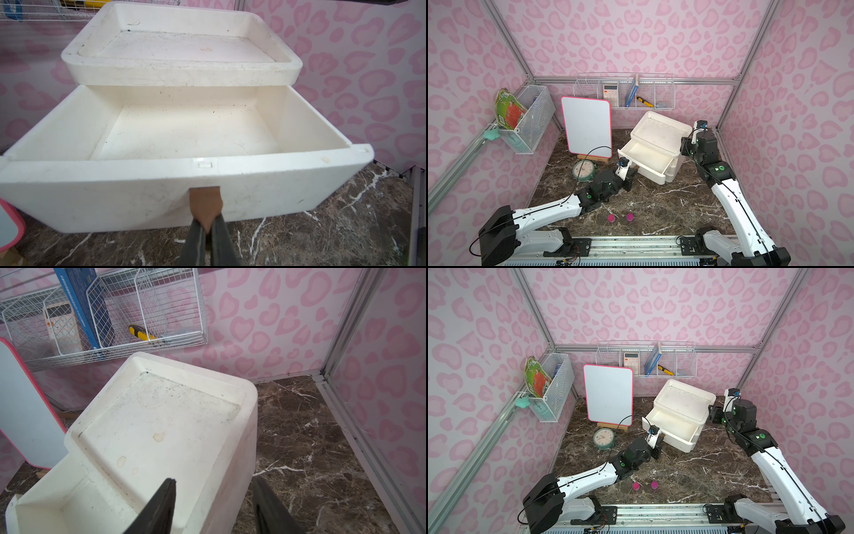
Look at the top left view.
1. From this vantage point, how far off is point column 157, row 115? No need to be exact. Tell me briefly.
Around 219 millimetres.
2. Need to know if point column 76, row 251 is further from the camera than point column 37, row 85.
No.
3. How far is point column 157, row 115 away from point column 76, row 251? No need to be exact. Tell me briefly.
About 247 millimetres, straight-line.
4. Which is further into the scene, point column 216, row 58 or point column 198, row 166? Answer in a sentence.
I think point column 216, row 58.
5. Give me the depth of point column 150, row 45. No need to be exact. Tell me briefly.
Maybe 219 millimetres.
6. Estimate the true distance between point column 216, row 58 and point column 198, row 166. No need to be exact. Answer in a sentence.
That's roughly 166 millimetres.
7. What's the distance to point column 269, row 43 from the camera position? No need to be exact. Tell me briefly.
Approximately 232 millimetres.
